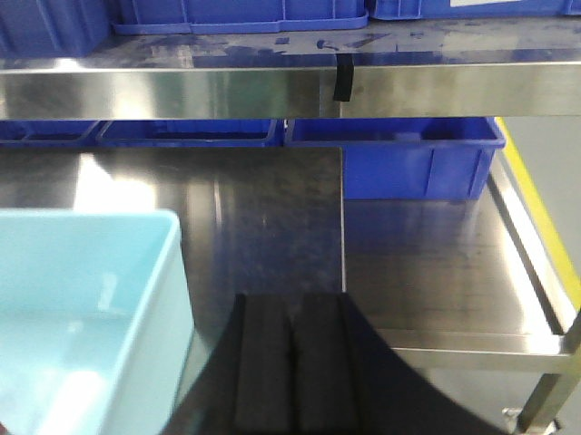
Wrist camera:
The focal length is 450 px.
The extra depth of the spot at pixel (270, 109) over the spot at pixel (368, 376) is 0.41 m.
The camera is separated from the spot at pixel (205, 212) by 0.45 m.
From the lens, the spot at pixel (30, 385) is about 0.31 m away.
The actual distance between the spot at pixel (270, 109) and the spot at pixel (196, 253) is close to 0.18 m.
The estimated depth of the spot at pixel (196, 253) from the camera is 0.41 m.
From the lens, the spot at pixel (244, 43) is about 0.58 m away.
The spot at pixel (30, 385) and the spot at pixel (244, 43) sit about 0.45 m from each other.
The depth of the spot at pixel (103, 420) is 0.19 m.
